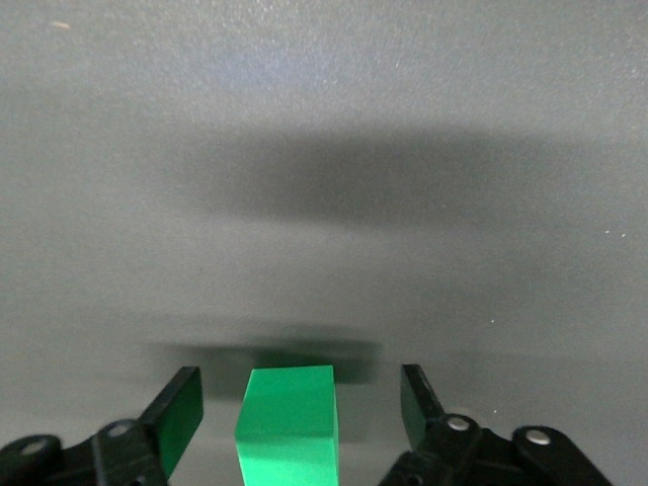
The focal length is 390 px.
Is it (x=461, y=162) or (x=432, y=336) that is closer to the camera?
(x=461, y=162)

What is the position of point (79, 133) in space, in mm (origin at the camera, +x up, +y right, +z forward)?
(38, -82, 129)

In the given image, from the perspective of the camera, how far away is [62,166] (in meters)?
0.133

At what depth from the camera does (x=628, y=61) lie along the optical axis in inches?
4.66

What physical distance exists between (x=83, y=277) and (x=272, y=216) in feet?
0.255

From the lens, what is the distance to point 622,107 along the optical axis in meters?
0.123

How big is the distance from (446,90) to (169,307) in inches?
4.96

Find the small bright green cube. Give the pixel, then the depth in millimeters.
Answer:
[287,426], 132 millimeters

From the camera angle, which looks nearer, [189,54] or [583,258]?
[189,54]

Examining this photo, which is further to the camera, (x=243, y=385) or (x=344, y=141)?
(x=243, y=385)

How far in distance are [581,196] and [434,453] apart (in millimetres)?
99

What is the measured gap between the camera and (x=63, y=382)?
0.546ft

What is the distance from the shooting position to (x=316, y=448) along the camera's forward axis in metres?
0.129

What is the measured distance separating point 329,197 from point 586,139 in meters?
0.086

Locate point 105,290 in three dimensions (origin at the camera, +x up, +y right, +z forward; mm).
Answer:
(-16, -85, 150)

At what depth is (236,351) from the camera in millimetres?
159

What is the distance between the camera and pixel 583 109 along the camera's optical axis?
0.406 ft

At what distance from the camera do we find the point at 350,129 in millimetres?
127
